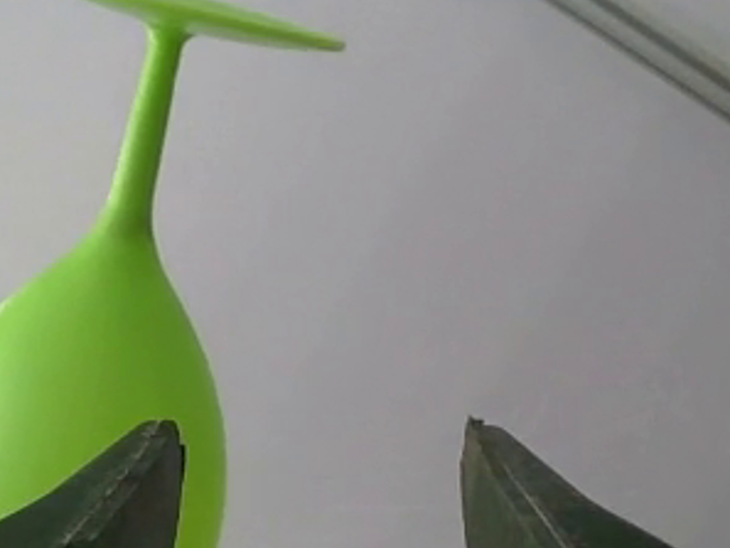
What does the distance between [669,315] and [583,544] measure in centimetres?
75.2

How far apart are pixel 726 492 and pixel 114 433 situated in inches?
27.96

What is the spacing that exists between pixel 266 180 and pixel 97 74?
163 millimetres

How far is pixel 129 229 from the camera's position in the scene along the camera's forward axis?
0.22 m

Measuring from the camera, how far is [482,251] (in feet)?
2.64

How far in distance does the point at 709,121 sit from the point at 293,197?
34.9 centimetres

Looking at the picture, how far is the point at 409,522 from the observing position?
2.603 feet

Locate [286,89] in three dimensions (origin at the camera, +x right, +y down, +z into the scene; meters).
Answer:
(-0.065, -0.151, 0.801)

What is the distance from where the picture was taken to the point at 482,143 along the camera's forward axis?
0.81 m

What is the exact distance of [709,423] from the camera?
2.646ft

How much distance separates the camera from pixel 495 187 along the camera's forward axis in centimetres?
80.6

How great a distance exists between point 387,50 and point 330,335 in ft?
0.78

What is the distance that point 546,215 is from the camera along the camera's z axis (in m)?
0.81

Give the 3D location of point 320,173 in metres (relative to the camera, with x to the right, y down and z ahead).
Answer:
(-0.037, -0.082, 0.801)

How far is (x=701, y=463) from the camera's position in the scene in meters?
0.81

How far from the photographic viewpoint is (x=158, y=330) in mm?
219

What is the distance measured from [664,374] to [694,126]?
207mm

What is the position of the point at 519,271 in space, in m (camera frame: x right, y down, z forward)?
(0.128, -0.001, 0.805)
